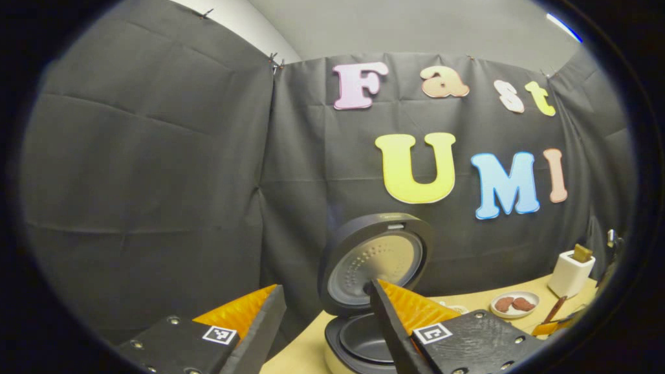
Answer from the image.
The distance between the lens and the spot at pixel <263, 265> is 34.8 inches.
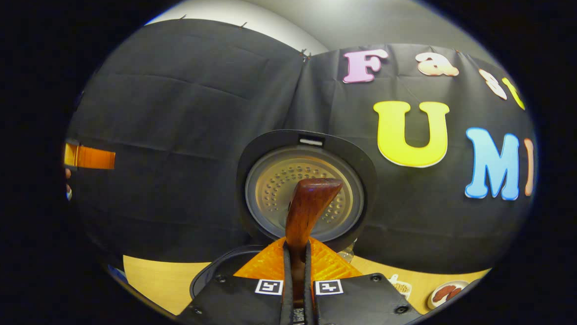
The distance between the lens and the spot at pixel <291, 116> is 37.7 inches.
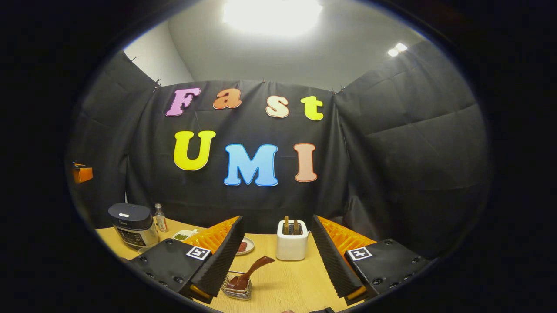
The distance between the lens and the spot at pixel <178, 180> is 31.3 inches.
